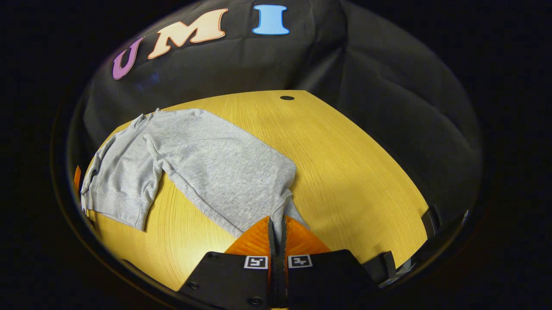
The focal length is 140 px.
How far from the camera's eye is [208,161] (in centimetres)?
21.2

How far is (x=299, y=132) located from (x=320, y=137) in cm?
5.0

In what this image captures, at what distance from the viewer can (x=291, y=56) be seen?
1.519ft

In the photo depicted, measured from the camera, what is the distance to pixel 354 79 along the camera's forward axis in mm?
516

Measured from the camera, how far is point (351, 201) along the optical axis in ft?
0.57

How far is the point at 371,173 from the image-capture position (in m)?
0.21

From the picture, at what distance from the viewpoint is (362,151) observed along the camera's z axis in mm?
263

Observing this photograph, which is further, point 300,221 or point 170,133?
point 170,133

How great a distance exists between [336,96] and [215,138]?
73.5cm

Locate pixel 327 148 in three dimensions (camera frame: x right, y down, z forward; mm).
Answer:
(104, -23, 267)

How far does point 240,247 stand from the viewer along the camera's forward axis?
0.08 m

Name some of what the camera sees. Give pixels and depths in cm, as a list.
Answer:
- sleeve (233, 172): 20.0 cm

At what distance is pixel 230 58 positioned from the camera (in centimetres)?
41.3

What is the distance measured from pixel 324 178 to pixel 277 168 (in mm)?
77

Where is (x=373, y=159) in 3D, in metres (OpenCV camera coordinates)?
(0.206, 0.003, 0.244)

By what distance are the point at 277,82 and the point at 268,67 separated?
100mm

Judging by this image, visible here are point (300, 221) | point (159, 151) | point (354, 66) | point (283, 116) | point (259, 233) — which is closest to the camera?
point (259, 233)

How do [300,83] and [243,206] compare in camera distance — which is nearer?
[243,206]
